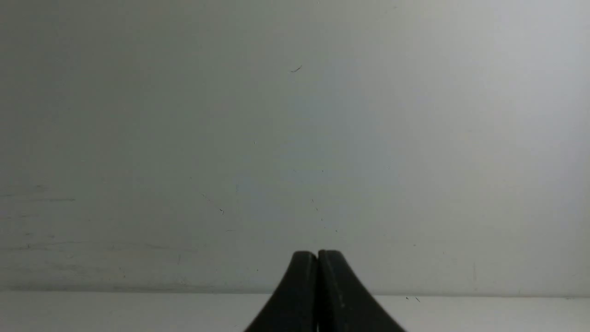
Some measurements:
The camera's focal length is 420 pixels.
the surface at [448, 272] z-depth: 78.8cm
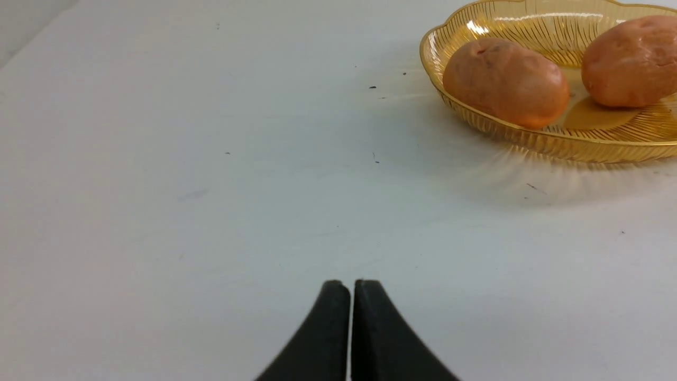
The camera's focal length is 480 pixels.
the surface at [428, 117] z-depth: 39.5cm
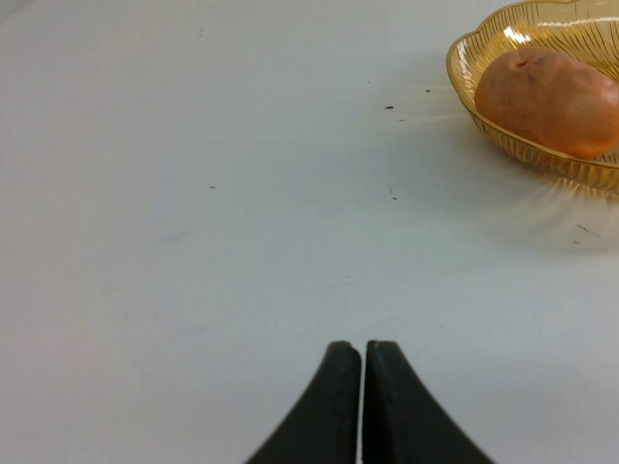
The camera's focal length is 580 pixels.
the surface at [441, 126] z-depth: 40.8cm
